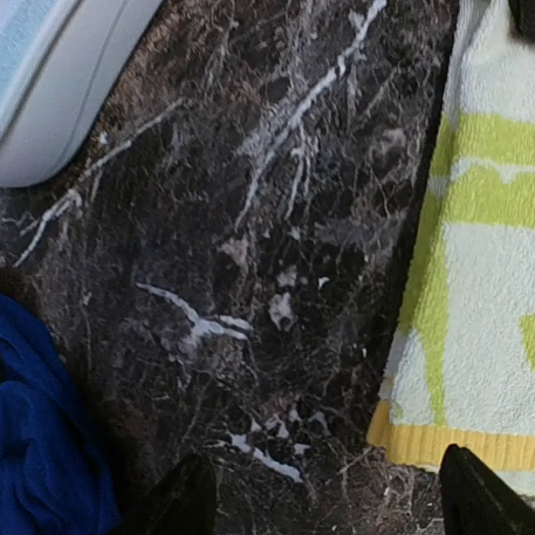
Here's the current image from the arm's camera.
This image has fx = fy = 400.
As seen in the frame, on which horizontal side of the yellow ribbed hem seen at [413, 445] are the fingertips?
Left.
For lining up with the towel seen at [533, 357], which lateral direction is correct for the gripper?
Right.
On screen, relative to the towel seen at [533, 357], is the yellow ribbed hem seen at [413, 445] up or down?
Down.
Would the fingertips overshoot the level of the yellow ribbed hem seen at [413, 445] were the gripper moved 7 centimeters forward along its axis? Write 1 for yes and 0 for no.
1
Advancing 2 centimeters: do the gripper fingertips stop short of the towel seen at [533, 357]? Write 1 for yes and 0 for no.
1
